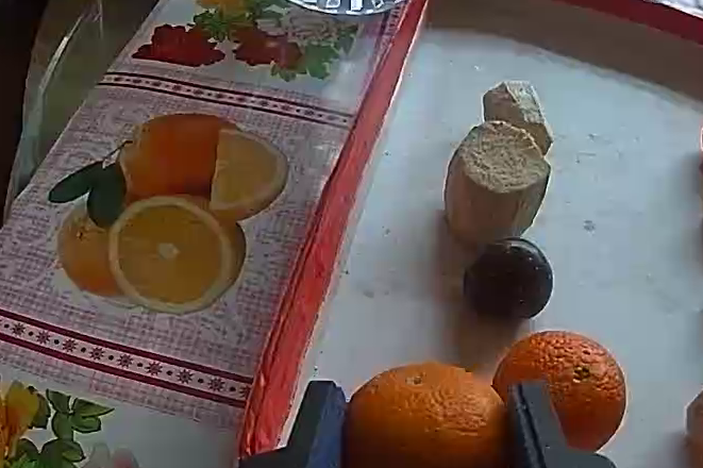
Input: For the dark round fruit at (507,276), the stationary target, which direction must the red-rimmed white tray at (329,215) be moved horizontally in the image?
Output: right
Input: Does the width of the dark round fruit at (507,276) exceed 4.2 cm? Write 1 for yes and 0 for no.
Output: 0
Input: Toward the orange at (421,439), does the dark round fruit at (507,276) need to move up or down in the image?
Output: down
